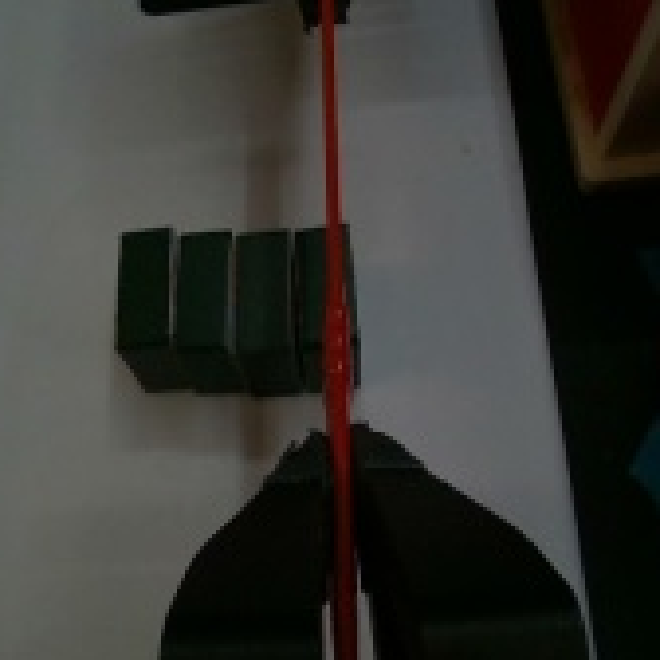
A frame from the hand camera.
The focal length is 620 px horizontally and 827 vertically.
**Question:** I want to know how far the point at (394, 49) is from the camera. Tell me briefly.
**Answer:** 0.256 meters, roughly.

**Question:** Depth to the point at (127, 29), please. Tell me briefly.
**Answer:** Somewhere near 0.268 meters.

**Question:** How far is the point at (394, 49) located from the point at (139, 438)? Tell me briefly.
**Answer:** 0.154 meters or so.

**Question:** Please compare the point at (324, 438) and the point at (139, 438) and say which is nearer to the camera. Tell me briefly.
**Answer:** The point at (324, 438), I think.

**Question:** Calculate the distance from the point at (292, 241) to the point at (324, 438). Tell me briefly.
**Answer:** 0.083 meters

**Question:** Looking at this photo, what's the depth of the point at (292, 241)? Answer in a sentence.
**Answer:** It's 0.198 meters away.

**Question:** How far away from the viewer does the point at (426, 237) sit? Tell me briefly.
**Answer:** Looks like 0.230 meters.

